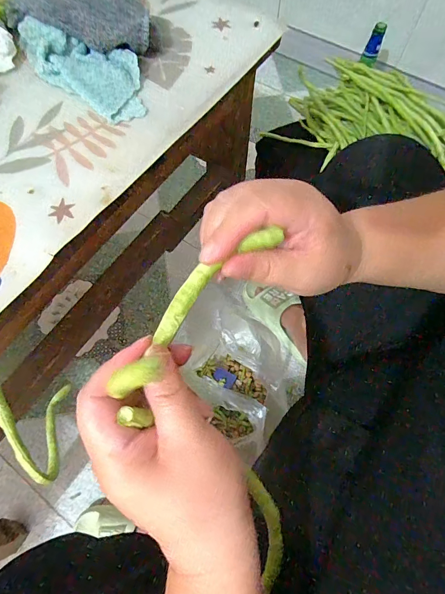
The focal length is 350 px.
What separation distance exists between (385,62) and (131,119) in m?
0.994

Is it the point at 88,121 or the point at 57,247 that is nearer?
the point at 57,247

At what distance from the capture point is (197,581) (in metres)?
0.158

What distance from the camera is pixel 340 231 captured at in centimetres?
20.6

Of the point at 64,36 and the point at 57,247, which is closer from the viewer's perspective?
the point at 57,247

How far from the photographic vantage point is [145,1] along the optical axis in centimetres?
39.0

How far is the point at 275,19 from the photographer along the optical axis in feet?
3.388

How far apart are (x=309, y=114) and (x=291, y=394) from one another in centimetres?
53.9

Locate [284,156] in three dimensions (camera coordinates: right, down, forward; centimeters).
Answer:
(13.2, -29.9, 74.1)

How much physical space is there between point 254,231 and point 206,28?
1.035 feet

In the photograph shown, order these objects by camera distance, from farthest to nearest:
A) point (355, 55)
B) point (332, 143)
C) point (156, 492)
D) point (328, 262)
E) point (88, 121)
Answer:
point (355, 55) → point (332, 143) → point (88, 121) → point (328, 262) → point (156, 492)

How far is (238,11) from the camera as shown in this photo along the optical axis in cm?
108.6

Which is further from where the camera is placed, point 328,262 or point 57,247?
point 57,247

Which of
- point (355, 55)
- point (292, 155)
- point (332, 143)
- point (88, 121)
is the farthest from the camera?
point (355, 55)

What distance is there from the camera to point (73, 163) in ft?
0.948

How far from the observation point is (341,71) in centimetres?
66.2

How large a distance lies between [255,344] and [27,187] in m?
0.317

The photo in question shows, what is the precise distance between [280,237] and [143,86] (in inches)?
9.62

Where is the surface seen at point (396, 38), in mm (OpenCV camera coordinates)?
(474, -703, 956)

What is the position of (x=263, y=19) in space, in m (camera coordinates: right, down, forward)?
(0.124, -0.849, 1.062)

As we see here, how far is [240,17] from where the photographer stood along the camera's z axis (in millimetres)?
1114

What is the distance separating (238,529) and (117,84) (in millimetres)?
360

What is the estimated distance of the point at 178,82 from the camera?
334 mm
